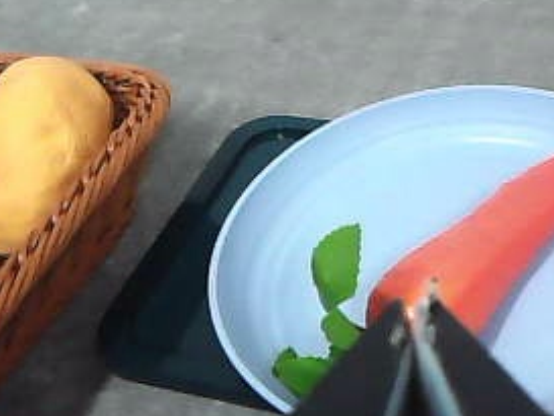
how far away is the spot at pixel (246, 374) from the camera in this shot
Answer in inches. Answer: 13.3in
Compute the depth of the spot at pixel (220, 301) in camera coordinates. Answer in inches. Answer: 14.5in
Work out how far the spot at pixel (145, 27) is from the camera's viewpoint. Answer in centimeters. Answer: 61.0cm
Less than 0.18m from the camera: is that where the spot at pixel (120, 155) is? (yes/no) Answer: no
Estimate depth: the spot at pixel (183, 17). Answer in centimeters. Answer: 61.1cm
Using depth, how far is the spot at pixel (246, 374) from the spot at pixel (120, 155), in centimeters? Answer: 12.1cm
